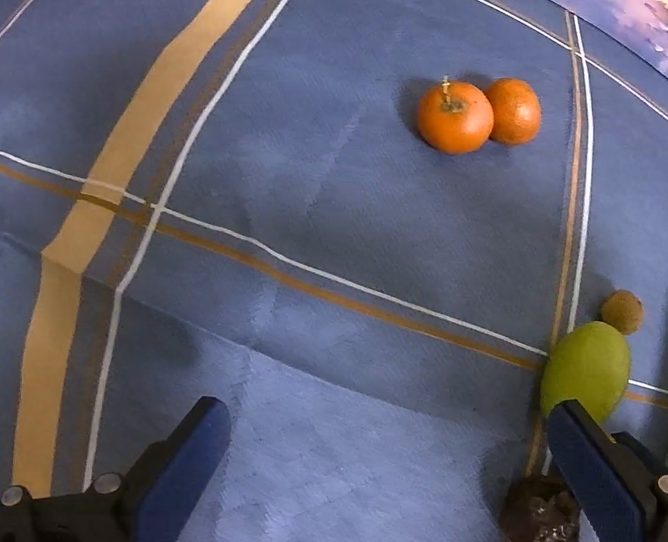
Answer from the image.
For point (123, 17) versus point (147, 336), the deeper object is point (123, 17).
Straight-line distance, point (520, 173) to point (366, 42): 0.110 m.
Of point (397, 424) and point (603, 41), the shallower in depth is point (397, 424).
